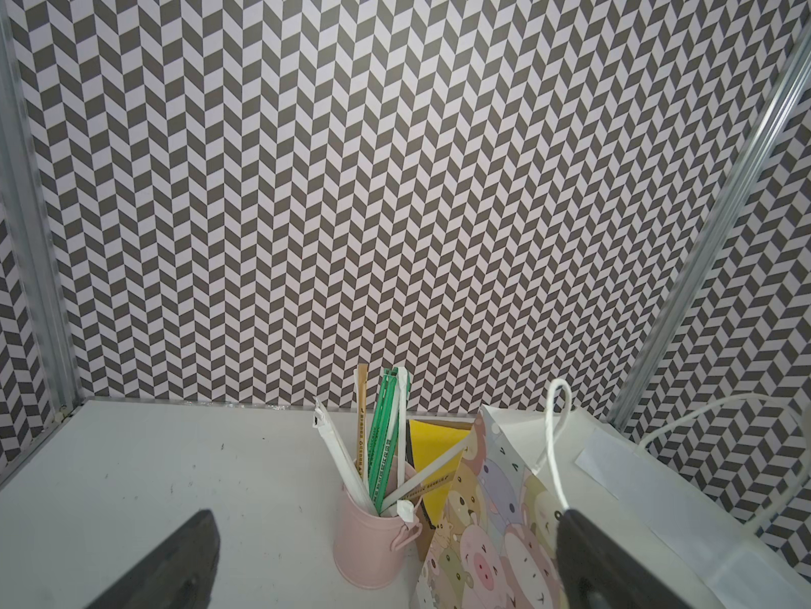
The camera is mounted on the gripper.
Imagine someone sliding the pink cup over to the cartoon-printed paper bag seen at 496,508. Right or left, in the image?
Right
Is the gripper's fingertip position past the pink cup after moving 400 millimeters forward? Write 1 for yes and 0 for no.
1
